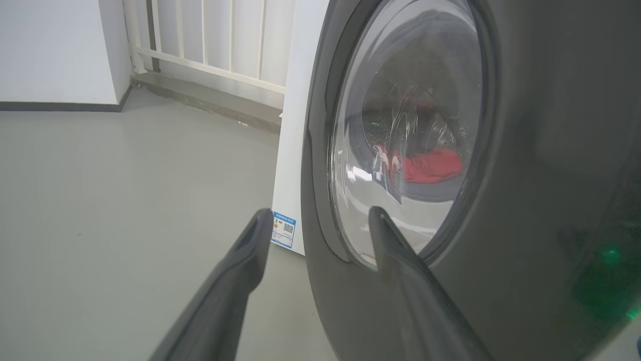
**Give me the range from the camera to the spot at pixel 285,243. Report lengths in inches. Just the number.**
27.3

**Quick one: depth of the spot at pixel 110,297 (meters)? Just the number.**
0.527

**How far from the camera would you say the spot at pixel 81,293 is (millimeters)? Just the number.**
522

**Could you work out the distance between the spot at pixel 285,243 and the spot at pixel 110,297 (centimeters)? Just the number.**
41.4

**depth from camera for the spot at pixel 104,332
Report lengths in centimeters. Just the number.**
46.7

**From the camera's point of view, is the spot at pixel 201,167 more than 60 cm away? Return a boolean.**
True

